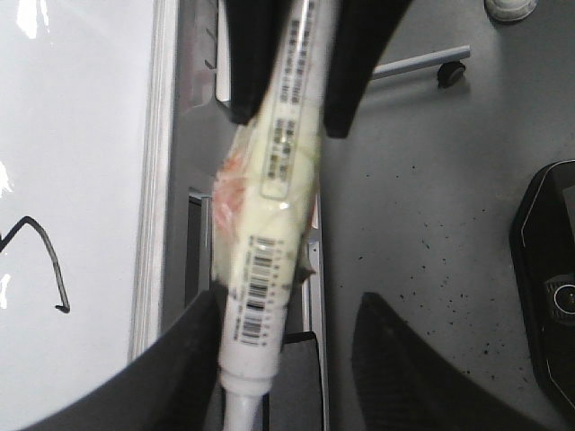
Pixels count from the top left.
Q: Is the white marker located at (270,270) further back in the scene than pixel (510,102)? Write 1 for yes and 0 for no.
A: 0
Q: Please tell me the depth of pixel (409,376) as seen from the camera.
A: roughly 7.7 centimetres
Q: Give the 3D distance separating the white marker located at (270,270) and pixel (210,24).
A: roughly 45.8 centimetres
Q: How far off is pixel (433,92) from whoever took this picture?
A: roughly 111.9 centimetres
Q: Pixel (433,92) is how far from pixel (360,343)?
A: roughly 111.4 centimetres
